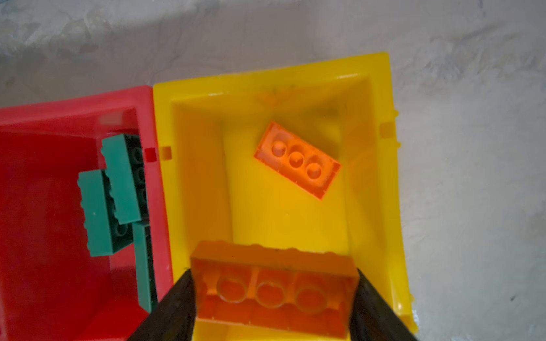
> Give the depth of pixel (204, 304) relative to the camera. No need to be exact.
9cm
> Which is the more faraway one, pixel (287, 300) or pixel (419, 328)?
Pixel (419, 328)
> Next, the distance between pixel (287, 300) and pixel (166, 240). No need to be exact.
7cm
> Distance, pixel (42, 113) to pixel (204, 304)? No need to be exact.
13cm
